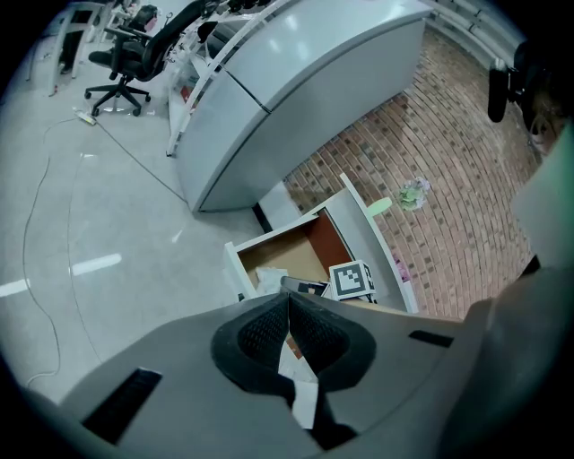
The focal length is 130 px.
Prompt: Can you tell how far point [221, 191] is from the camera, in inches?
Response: Approx. 28.9in

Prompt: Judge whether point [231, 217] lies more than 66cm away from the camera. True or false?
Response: True

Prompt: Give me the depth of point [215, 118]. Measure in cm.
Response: Approx. 49.5cm

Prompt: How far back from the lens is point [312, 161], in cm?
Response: Approx. 95.9cm

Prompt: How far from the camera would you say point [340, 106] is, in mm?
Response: Approx. 517mm

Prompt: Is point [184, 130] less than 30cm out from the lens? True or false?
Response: False

